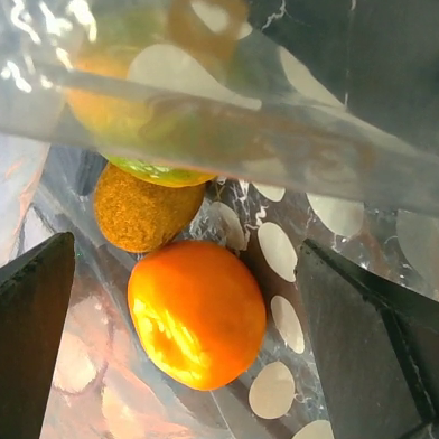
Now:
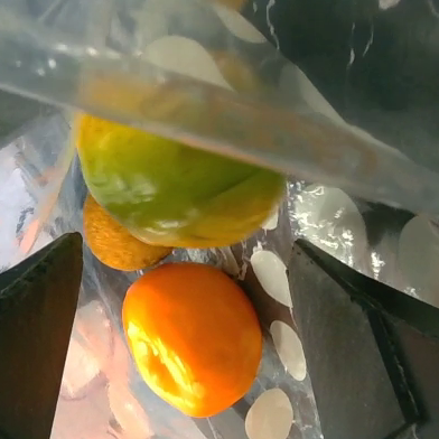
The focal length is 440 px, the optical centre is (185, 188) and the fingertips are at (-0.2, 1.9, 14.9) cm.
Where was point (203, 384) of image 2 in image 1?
[210, 354]
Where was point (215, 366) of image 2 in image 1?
[222, 336]
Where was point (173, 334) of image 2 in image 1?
[180, 306]
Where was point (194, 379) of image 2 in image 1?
[201, 349]
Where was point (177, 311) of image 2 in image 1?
[184, 286]
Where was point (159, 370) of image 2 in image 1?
[165, 346]
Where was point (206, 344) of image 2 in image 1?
[213, 315]
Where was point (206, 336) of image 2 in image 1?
[212, 308]
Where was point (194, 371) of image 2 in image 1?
[201, 341]
